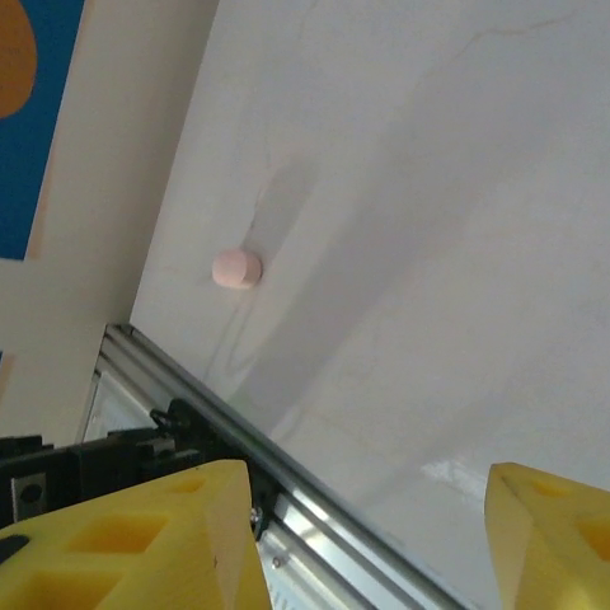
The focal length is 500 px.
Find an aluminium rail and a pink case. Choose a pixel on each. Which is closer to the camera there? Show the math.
Aluminium rail: at (338, 508), depth ~ 44.5 cm
Pink case: at (237, 268), depth ~ 52.3 cm
Depths: 44.5 < 52.3
Answer: aluminium rail
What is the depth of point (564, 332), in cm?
33.9
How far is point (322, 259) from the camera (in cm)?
48.3
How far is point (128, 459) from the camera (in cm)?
17.8
